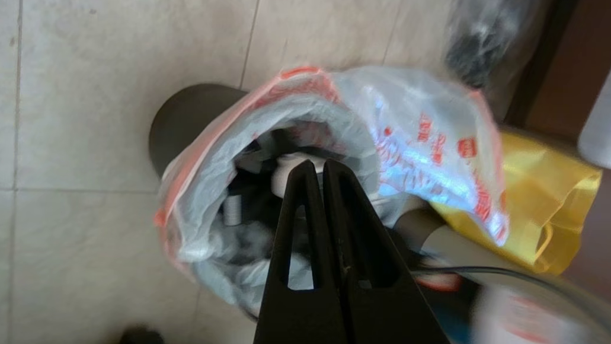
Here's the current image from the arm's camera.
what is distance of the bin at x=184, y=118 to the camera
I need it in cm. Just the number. 54.3
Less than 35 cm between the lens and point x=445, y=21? No
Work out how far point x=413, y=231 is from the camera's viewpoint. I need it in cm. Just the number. 94.2
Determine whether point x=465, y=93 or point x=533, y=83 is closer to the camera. point x=465, y=93
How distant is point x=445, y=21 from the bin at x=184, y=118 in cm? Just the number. 60.6
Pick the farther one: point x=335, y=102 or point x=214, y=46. point x=214, y=46
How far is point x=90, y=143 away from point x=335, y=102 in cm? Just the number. 37.2
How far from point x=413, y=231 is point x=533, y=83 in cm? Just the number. 45.0
